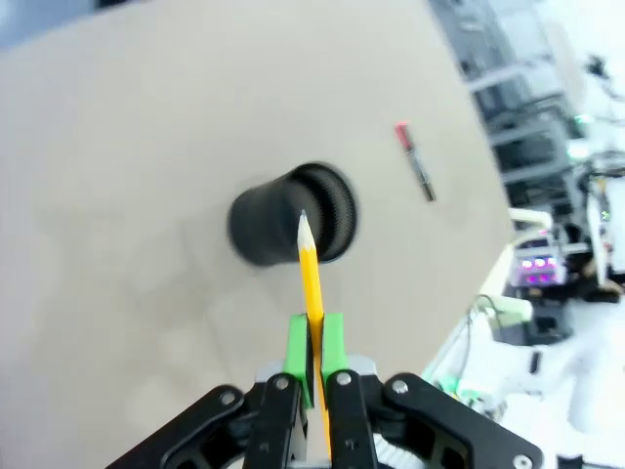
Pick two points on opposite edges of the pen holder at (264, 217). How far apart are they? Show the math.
Actual span ~ 12.1 cm
Opposite edges: (229, 218), (355, 209)
Apparent span = sqrt((355 - 229)**2 + (218 - 209)**2) = 126 px
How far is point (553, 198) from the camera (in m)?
1.993
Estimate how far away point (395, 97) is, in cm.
50.7
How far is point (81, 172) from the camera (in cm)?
26.0
